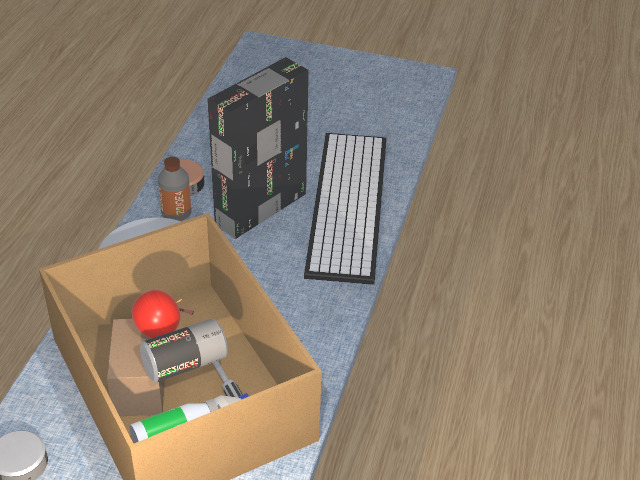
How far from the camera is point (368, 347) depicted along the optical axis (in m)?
2.699

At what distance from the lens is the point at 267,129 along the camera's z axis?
1.919 meters

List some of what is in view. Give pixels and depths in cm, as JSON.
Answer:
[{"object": "box", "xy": [259, 146], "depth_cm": 192.7}, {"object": "can", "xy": [183, 350], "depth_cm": 160.6}]

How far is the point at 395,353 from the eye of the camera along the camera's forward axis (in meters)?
2.686

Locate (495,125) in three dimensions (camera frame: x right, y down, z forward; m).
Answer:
(0.567, -0.370, 3.414)

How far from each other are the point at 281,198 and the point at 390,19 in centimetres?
198.4

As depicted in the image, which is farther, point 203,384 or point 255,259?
point 255,259

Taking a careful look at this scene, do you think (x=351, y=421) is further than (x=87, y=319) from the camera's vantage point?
Yes

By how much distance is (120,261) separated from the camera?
1774 mm

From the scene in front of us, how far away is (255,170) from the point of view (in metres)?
1.954

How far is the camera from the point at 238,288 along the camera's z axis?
1777mm

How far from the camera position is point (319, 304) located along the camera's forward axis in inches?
74.70

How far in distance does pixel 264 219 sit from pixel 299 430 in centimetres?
54.6

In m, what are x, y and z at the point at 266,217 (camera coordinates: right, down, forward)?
(-0.104, -0.044, 2.058)

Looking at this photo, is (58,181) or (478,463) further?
(58,181)

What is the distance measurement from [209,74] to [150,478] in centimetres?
226.5

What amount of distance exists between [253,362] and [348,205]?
0.431m

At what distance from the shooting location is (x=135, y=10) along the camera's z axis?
3882mm
